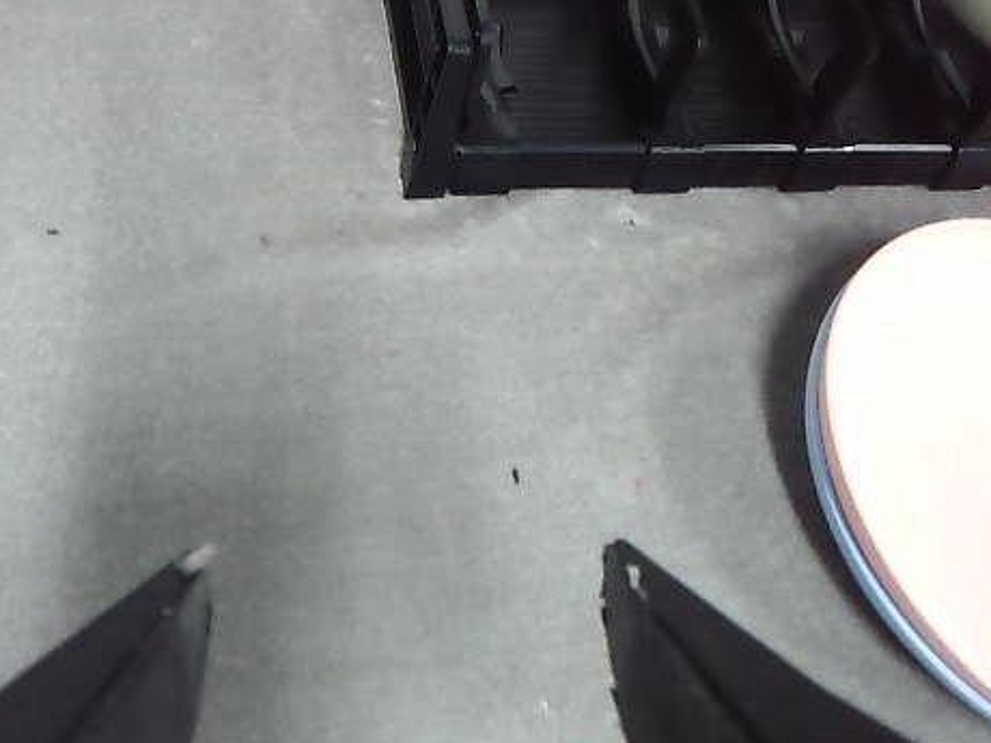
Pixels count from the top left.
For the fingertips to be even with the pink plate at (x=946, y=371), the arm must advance 24.7 centimeters.
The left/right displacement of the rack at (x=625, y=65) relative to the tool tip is 9.0 centimeters to the right.
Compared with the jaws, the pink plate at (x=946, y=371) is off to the right.
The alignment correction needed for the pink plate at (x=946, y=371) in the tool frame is 20.6 centimeters to the right and 7.3 centimeters down.
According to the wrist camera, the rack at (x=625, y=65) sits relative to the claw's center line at 3.5 centimeters up.
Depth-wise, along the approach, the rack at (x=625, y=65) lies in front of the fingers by 32.5 centimeters.
